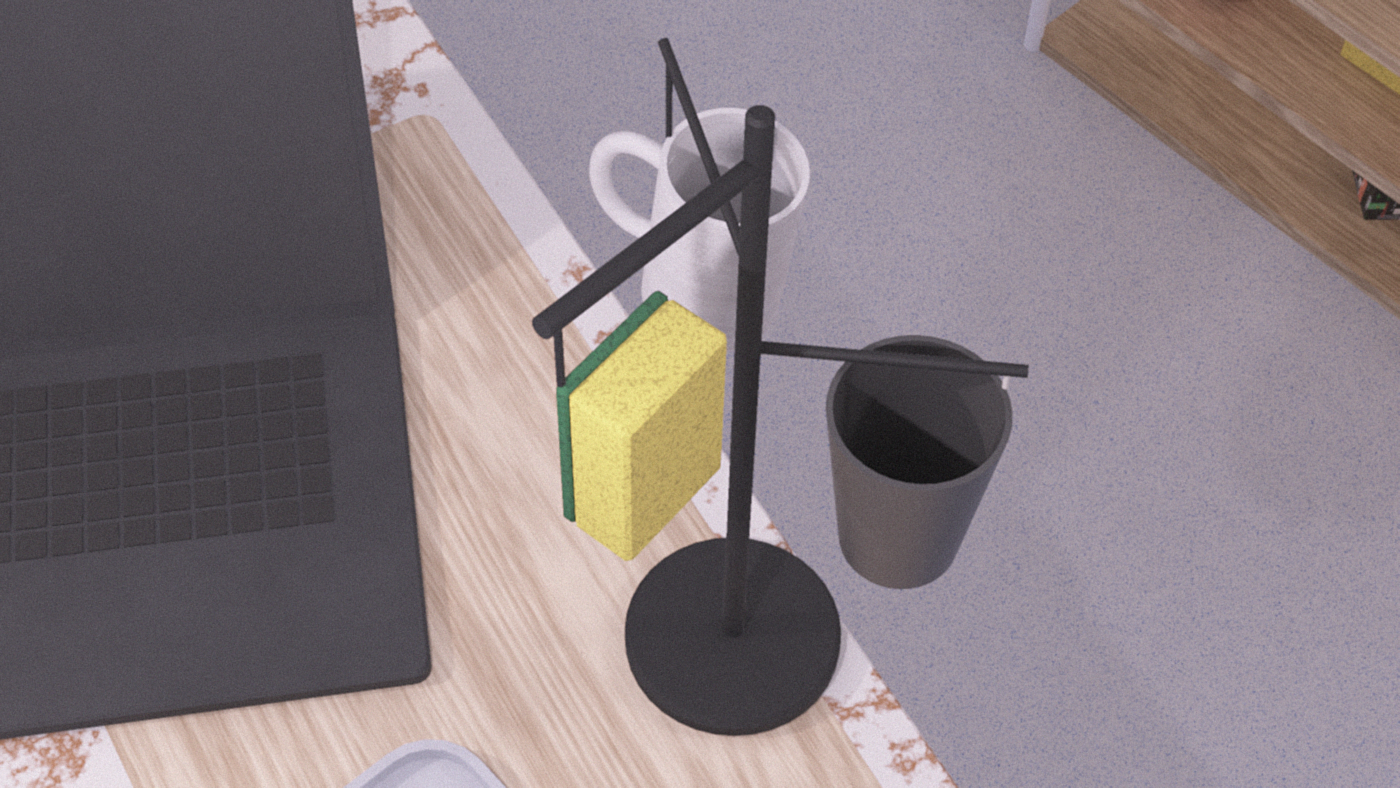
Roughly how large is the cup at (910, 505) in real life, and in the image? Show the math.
True size ≈ 10.1 cm
Opposite edges: (903, 588), (923, 369)
Size in pixels = sqrt((923 - 903)^2 + (588 - 369)^2) = 220 px
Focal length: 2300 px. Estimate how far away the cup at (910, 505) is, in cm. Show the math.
Depth = focal length * true size / size in pixels = 2300 * 10.1 / 220 = 105.6 cm
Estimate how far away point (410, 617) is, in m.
1.203
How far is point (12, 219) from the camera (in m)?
1.257
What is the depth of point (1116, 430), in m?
2.127
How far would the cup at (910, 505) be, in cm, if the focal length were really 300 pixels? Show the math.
Depth = focal length * true size / size in pixels = 300 * 10.1 / 220 = 13.8 cm
